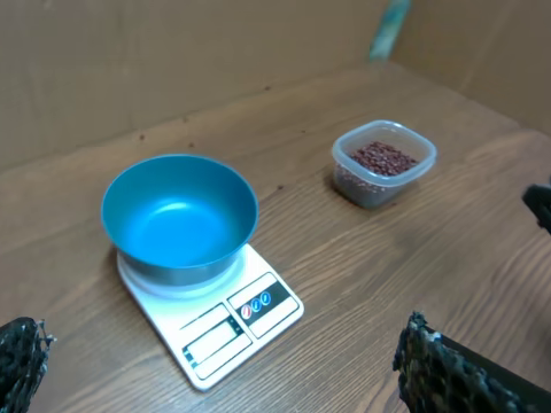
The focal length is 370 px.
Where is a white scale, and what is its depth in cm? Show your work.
Location: (216, 317)
Edges: (155, 327), (261, 257)
Apparent size = √((261 − 155)² + (327 − 257)²) = 127 px
True size ≈ 15.0 cm
Depth = focal length × true size ÷ apparent size = 370 × 15.0 ÷ 127 = 43.7 cm
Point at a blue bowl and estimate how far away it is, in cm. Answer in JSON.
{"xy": [180, 204], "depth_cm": 48.2}
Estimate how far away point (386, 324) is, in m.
0.438
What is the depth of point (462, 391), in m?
0.072
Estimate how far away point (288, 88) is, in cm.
82.6
